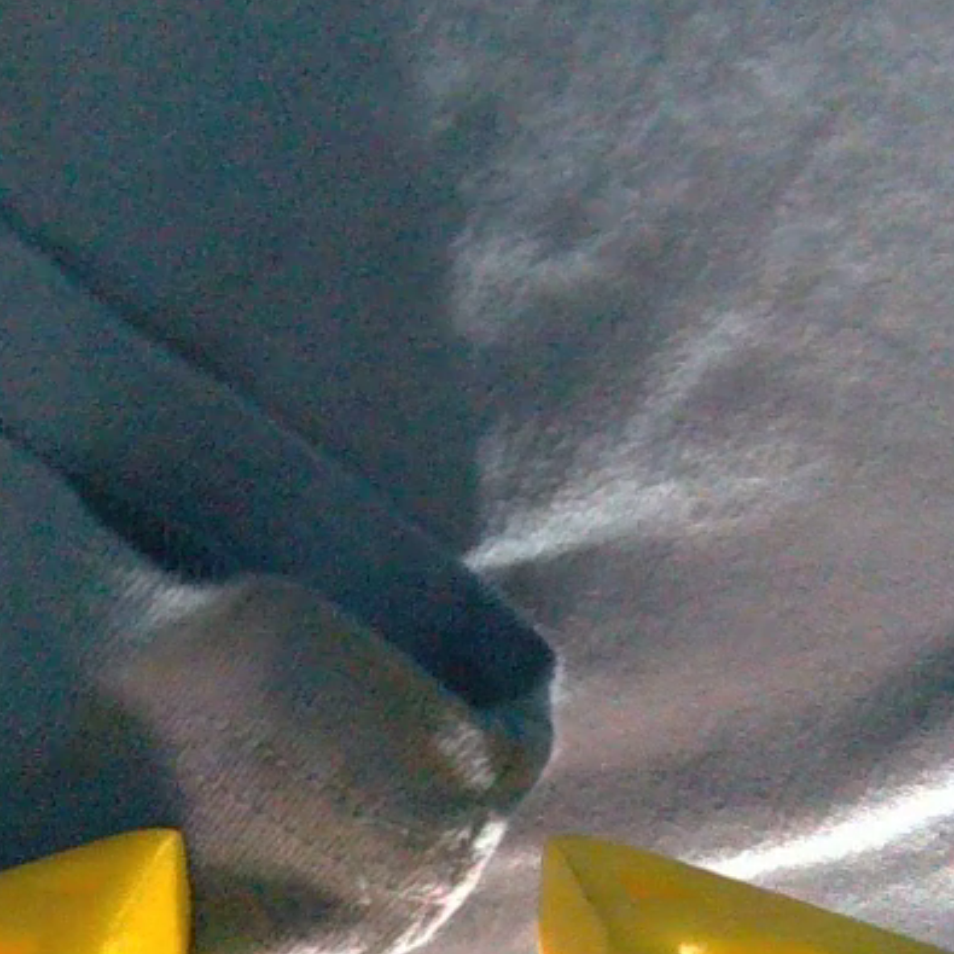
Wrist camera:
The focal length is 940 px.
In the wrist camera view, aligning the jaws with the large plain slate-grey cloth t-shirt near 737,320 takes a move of 3.8 centimeters to the right and 4.8 centimeters up.
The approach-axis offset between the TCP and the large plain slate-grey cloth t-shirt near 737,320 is 3.0 centimeters.
